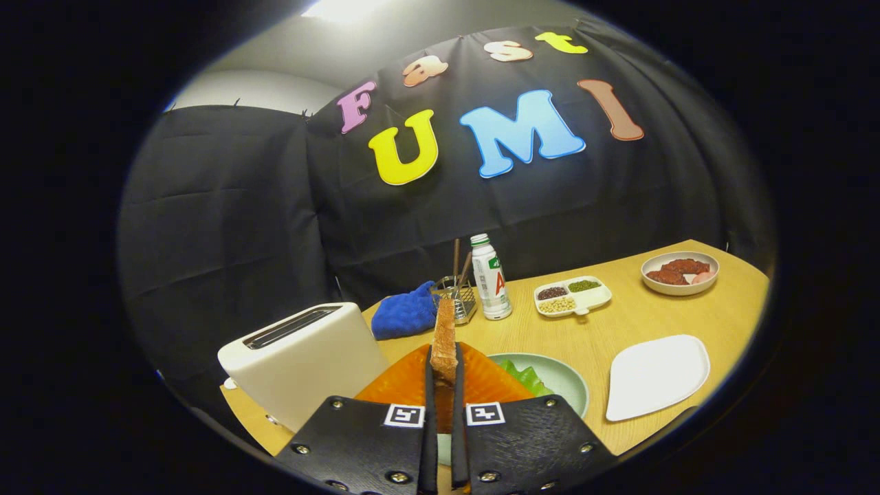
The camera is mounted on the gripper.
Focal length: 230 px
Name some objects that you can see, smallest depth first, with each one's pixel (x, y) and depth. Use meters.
green plate: [557, 375], 0.210 m
green lettuce leaf: [529, 377], 0.214 m
white divided dish: [584, 301], 0.380 m
white bottle: [491, 282], 0.450 m
blue cloth: [404, 315], 0.480 m
metal utensil holder: [464, 298], 0.517 m
blue letter M: [536, 113], 0.532 m

